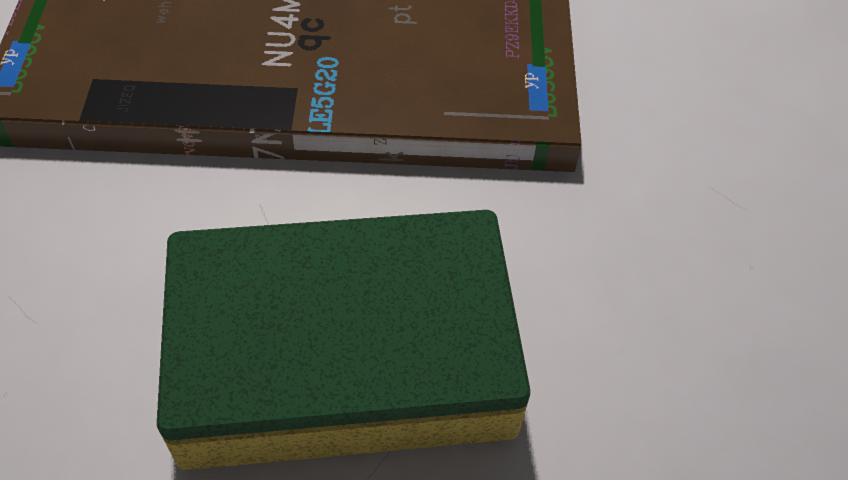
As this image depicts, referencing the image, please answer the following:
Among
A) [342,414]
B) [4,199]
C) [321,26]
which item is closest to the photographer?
[342,414]

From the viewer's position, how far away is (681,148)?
31.8 centimetres

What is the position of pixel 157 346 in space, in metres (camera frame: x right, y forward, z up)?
(-0.079, 0.268, -0.031)

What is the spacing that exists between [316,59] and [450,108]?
51mm

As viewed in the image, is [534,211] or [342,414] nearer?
[342,414]

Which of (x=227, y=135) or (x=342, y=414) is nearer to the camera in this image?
(x=342, y=414)

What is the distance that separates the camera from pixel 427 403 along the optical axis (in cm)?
23.0

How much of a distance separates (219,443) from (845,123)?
24.4 cm

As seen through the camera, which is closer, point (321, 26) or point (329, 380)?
point (329, 380)

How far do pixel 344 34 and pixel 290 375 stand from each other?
142mm

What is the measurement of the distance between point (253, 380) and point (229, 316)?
0.067 feet

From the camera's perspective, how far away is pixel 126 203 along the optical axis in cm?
29.7

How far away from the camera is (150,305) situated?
276 millimetres

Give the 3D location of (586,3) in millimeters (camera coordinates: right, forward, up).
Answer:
(64, 360, 94)

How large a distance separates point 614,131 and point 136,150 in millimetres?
166

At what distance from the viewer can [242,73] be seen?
0.31 m

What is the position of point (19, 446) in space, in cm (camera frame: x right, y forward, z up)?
(-11.1, 24.9, -5.7)

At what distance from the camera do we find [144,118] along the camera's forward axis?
30.0cm

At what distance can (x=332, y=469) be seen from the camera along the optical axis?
24.9cm

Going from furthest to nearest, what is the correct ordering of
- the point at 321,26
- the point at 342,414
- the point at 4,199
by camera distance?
the point at 321,26
the point at 4,199
the point at 342,414

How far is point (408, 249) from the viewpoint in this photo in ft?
0.84

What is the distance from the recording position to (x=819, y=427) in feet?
0.85

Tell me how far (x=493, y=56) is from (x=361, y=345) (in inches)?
5.14
